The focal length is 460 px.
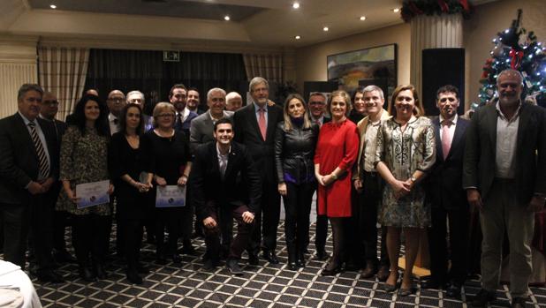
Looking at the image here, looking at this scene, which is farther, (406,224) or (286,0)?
(286,0)

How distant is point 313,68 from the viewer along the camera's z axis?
1095cm

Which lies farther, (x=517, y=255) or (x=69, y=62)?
(x=69, y=62)

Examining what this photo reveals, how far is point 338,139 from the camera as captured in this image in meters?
3.59

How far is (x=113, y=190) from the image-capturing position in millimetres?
3727

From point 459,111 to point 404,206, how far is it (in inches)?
67.9

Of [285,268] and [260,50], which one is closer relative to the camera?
[285,268]

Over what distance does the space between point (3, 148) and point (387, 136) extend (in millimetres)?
2739

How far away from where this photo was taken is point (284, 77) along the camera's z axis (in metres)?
11.7

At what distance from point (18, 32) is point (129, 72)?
232 cm

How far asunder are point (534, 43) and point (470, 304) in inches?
119

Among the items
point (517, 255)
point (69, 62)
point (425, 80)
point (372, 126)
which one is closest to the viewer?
point (517, 255)

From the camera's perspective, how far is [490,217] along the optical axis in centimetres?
304

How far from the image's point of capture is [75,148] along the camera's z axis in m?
3.53

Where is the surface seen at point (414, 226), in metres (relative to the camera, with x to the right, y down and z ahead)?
(0.97, 0.50, 3.16)

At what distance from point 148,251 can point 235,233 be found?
973 millimetres

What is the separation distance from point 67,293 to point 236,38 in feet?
24.6

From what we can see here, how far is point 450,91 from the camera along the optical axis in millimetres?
3221

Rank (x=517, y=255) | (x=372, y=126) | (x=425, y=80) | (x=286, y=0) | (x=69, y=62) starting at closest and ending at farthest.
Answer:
1. (x=517, y=255)
2. (x=372, y=126)
3. (x=425, y=80)
4. (x=286, y=0)
5. (x=69, y=62)

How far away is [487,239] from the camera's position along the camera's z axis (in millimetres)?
3086

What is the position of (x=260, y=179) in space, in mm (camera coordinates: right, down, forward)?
(-108, 216, 3889)

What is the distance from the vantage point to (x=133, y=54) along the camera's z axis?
1028cm

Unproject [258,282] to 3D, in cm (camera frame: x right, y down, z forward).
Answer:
(-11, 102, 363)
